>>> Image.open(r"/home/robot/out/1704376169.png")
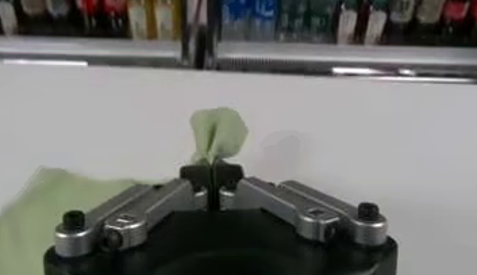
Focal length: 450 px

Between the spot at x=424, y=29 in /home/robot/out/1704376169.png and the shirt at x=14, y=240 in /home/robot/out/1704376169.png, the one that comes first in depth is the shirt at x=14, y=240 in /home/robot/out/1704376169.png.
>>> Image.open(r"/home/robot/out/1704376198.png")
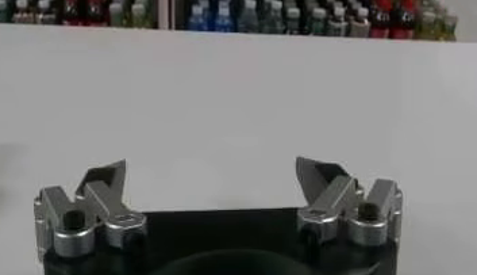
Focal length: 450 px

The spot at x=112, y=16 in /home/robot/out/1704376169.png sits 117.3 cm from the camera.
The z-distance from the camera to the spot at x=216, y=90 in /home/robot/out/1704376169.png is 34.9 cm.
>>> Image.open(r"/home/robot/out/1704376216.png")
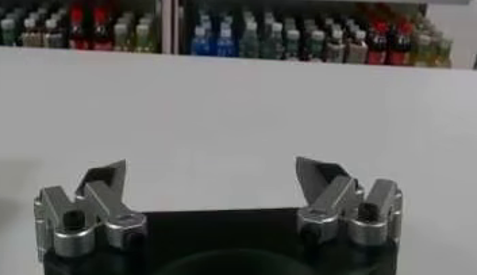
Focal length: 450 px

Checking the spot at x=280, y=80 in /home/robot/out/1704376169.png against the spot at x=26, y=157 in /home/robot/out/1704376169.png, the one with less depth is the spot at x=26, y=157 in /home/robot/out/1704376169.png.
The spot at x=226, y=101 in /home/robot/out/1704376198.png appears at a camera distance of 42.1 cm.
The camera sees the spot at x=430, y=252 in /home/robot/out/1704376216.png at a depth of 32.1 cm.
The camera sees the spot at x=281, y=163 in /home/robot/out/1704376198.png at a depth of 34.4 cm.
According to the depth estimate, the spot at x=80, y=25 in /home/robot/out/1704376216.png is 137.5 cm from the camera.
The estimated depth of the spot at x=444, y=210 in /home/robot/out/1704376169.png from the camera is 26.7 cm.
